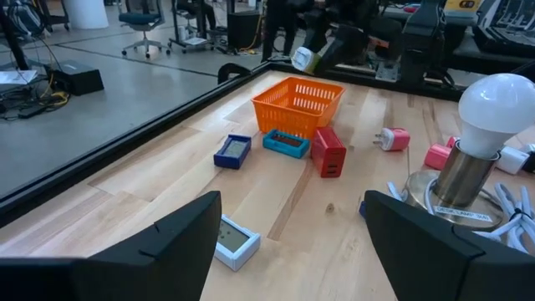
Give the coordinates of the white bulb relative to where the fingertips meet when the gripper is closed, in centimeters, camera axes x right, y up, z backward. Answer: (18.6, 6.1, -12.2)
